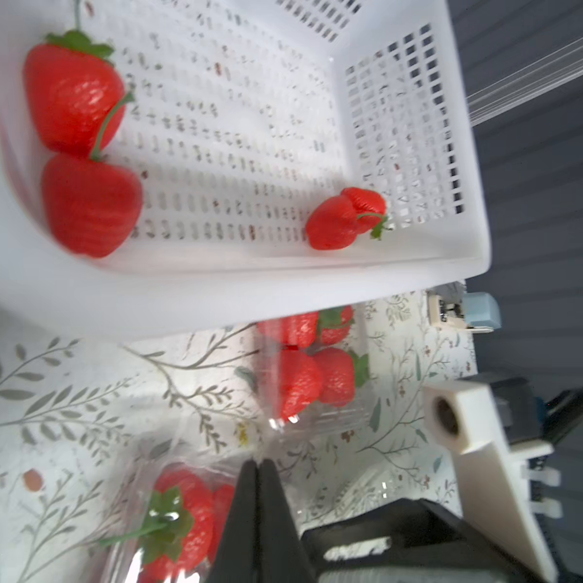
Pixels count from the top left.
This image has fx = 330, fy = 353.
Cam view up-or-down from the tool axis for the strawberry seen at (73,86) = up
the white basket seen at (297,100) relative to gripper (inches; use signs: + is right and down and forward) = (+1, -4, +11)
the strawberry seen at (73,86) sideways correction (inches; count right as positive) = -3
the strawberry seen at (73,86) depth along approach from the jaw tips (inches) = 4
